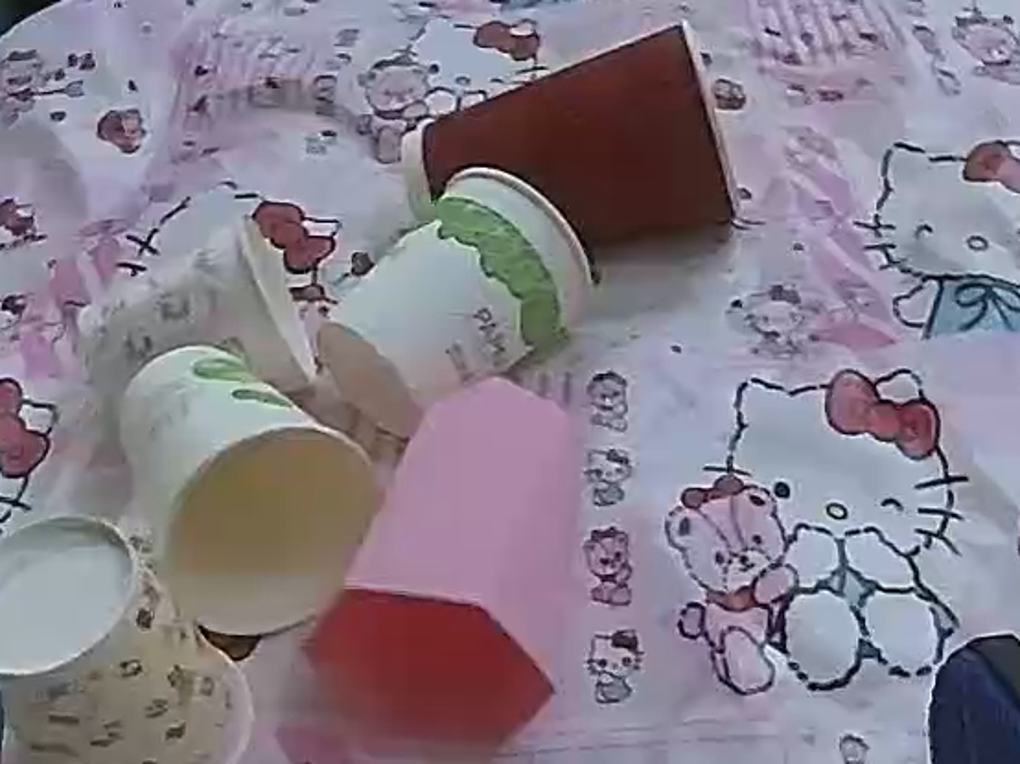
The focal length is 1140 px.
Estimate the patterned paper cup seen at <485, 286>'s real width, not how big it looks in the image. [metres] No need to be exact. It's about 0.06 m across.
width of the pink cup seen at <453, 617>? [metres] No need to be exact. I'd say 0.06 m.
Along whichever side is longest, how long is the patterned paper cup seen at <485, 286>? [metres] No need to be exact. Estimated 0.10 m.
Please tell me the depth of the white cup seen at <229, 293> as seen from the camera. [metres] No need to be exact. 0.38 m or so.
